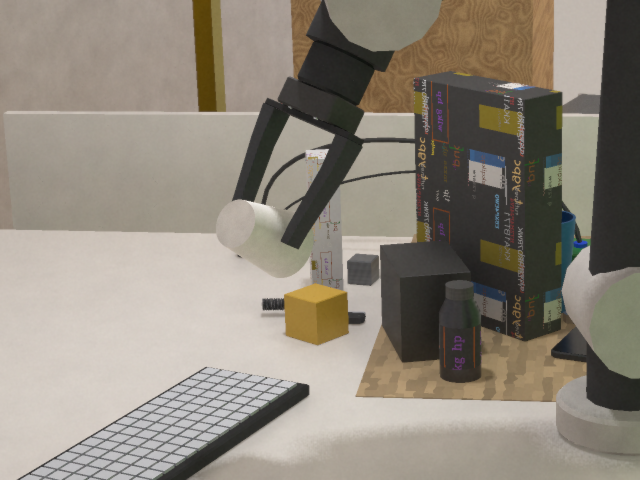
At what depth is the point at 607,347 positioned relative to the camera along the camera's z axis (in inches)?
61.18

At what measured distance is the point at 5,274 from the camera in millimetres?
2210

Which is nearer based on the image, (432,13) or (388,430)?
(432,13)

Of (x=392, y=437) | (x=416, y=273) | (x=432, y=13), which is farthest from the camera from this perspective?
(x=416, y=273)

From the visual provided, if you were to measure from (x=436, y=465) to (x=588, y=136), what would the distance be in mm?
974

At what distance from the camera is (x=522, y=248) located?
1859mm

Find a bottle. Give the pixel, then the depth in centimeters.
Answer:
(460, 334), 175.9 centimeters

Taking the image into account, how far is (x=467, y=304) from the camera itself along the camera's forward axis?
5.767 feet

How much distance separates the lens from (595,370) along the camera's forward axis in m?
1.603

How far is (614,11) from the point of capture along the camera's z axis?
151.1 cm

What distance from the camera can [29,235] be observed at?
7.828ft

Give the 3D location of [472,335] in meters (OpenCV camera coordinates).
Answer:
(0.161, 0.101, 1.762)

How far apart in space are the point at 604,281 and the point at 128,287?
0.774 meters

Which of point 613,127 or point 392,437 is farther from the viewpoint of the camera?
point 392,437

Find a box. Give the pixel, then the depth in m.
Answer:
(416, 294), 1.818 m

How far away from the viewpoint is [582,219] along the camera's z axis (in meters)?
2.474

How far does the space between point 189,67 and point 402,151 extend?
11.003ft

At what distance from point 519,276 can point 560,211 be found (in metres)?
0.087

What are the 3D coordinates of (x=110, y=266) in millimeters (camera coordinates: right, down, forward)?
(-279, 35, 2228)
